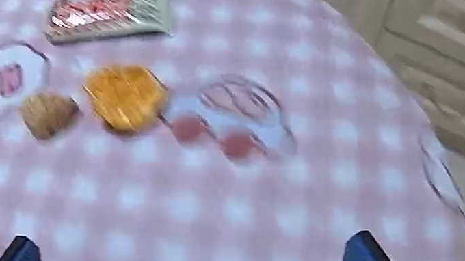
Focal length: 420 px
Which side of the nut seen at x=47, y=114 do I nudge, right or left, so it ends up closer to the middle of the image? Left.
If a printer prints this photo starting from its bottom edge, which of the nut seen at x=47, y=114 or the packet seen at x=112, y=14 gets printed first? The nut.
